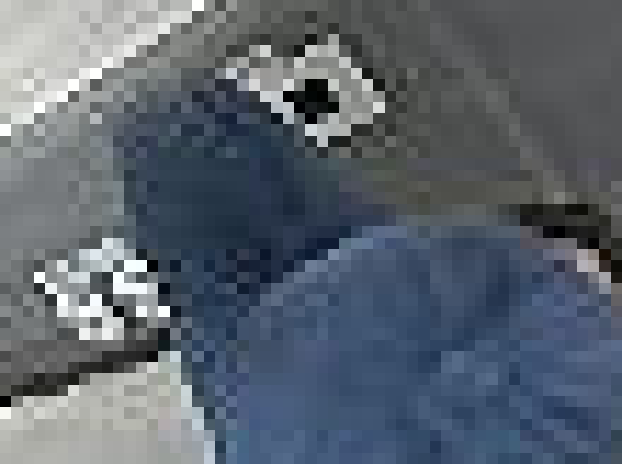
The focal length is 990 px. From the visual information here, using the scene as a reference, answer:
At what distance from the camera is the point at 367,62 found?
1.078ft

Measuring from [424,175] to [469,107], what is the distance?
0.031m

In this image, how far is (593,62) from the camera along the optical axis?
0.316 meters

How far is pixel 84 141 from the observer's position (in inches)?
15.13

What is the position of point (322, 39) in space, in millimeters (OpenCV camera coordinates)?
(2, -61, 326)

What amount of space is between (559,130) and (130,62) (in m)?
0.172

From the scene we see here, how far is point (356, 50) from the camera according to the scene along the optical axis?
32.7 cm

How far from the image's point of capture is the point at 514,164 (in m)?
0.345

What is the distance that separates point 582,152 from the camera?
337mm

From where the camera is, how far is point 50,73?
422mm

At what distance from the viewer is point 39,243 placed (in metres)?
0.429

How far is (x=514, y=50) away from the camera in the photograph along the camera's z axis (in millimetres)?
317

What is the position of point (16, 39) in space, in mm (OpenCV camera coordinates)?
(-126, -84, 414)

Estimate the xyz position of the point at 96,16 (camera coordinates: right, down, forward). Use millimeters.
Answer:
(-88, -89, 399)
